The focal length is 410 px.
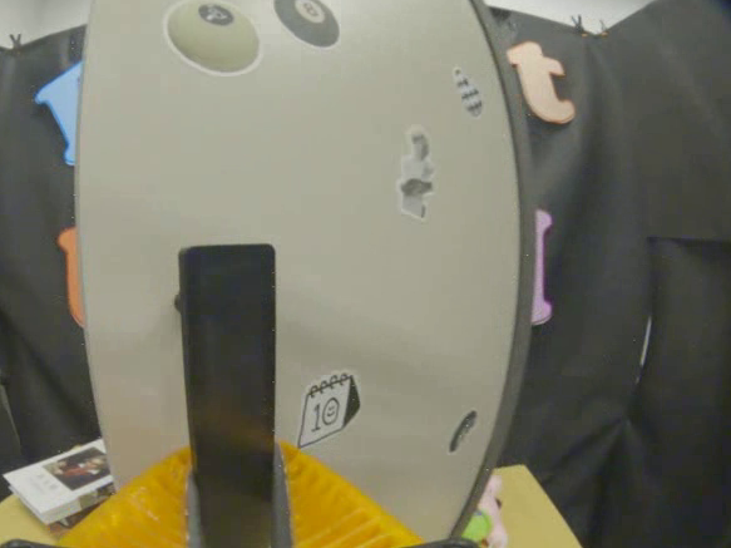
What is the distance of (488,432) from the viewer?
1.267 ft

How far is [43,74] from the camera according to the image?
0.77 m

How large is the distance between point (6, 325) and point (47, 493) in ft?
1.98

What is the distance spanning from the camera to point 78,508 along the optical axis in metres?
0.45

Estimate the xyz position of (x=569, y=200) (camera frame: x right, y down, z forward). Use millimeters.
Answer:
(534, -213, 939)

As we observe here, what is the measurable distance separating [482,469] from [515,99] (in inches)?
17.03

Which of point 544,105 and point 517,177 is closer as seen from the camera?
point 517,177

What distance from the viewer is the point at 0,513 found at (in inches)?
16.70

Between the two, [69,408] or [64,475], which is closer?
[64,475]

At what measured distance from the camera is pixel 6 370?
0.76m

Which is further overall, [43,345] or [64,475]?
[43,345]

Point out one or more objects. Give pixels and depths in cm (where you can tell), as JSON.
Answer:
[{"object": "orange ribbed plastic tray", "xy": [340, 517]}, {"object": "pale grey shoe cabinet door", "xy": [295, 210]}, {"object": "small white printed booklet", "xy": [60, 482], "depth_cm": 47.2}]

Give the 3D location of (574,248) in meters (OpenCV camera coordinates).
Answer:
(0.546, -0.079, 0.954)

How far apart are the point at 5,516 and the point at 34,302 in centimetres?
60.8

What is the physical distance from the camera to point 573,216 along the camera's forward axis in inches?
37.19

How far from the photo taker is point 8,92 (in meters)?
0.74

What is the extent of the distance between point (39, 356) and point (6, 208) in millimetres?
469

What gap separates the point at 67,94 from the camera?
77.9 centimetres
